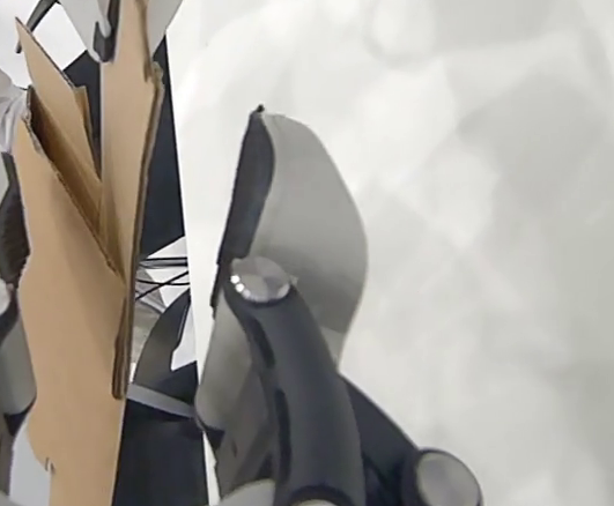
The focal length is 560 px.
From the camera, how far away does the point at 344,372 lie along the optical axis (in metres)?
0.32

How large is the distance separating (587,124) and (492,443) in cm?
13.0

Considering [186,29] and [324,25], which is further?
[186,29]

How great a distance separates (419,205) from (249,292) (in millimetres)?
218

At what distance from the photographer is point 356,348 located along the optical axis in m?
0.32

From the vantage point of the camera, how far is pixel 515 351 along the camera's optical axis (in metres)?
0.25

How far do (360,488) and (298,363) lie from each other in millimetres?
16

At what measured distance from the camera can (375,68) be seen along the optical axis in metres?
0.32

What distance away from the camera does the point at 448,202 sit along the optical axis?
0.28 meters

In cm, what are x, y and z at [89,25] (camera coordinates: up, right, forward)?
(5.0, -4.7, 11.0)

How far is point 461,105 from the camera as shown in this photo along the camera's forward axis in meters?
0.28

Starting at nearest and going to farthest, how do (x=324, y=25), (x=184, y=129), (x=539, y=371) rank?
(x=539, y=371), (x=324, y=25), (x=184, y=129)

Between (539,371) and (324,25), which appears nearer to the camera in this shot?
(539,371)

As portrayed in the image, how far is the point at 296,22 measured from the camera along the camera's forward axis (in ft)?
1.23

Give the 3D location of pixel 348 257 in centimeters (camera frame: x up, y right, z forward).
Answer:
(0.0, 0.6, 9.5)

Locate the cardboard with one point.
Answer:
[71,309]

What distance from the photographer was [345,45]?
1.113 feet

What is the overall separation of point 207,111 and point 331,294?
1.292 feet
